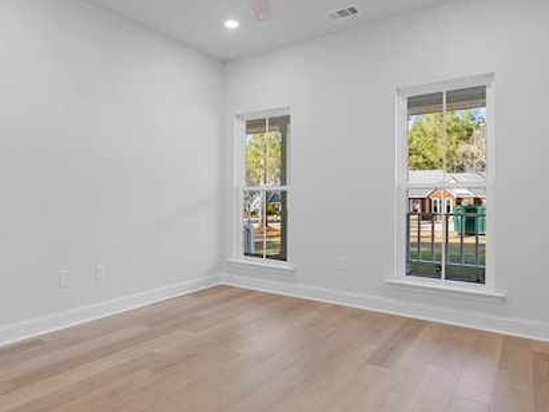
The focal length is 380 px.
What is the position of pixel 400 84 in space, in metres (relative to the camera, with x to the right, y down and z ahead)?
(1.22, -1.19, 3.77)

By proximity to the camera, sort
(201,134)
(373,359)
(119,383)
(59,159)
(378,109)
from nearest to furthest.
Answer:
(119,383), (373,359), (59,159), (378,109), (201,134)

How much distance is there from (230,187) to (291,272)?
139cm

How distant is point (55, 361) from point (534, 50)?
4.35 metres

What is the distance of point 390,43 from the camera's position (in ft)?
12.5

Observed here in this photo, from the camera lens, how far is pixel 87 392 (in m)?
2.21

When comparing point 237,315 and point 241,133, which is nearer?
point 237,315

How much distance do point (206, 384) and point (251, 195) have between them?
2.94m

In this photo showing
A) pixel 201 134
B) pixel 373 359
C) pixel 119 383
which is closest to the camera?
pixel 119 383

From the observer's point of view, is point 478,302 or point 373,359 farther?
point 478,302

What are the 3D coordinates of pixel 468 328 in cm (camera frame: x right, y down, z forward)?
(167, 106, 342)

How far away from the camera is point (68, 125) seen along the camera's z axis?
10.9 ft

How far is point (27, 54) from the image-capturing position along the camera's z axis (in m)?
3.02

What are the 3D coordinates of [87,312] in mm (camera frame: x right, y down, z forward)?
(-1716, 967, 3481)

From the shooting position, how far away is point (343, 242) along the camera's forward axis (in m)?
4.12

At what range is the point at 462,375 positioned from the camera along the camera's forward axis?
8.26ft

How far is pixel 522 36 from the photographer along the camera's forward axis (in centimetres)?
320

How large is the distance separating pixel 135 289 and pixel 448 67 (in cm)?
370

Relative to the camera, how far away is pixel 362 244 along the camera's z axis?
157 inches

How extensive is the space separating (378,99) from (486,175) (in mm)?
1231

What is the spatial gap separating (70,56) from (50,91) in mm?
392

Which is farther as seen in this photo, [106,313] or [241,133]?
[241,133]

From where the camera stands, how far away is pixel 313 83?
431 cm
